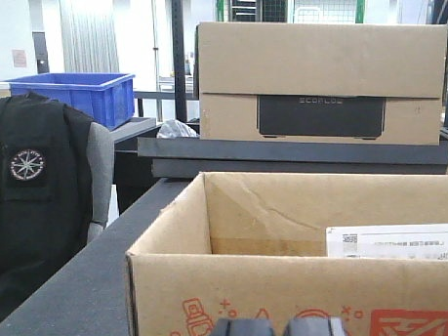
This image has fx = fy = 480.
What would you say the width of the box seen at (349, 83) is, in cm?
21.7 centimetres

How far back from the lens is the box seen at (349, 83), in cm?
93.4 centimetres

What's the end-to-end length of the box seen at (349, 83), in cm?
47.5 centimetres

